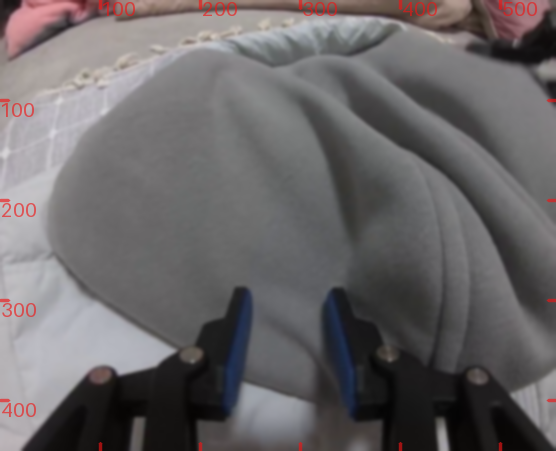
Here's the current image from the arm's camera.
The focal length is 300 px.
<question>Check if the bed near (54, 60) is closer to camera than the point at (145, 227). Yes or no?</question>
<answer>no</answer>
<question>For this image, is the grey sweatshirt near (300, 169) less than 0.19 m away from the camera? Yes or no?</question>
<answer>yes</answer>
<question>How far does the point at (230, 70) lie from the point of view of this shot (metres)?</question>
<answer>0.146</answer>
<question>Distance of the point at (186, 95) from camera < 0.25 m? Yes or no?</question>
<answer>yes</answer>
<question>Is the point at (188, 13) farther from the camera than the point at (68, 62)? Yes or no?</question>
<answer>yes</answer>
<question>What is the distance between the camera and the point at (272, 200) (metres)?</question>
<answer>0.123</answer>
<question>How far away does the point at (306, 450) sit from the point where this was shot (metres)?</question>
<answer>0.095</answer>
